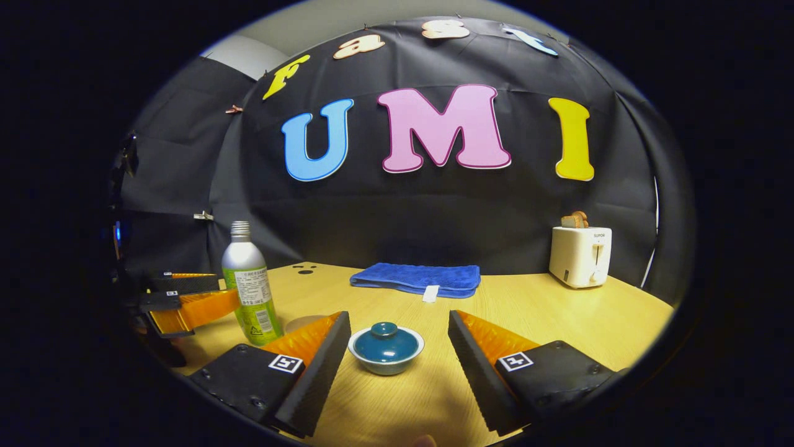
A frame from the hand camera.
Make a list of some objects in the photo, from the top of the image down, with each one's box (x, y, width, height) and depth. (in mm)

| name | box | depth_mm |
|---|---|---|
| pink letter M | [378, 84, 133, 89] | 423 |
| blue letter U | [282, 99, 72, 83] | 613 |
| green bottle | [221, 221, 62, 125] | 166 |
| blue towel | [350, 263, 130, 35] | 429 |
| teal lidded bowl | [348, 322, 76, 54] | 152 |

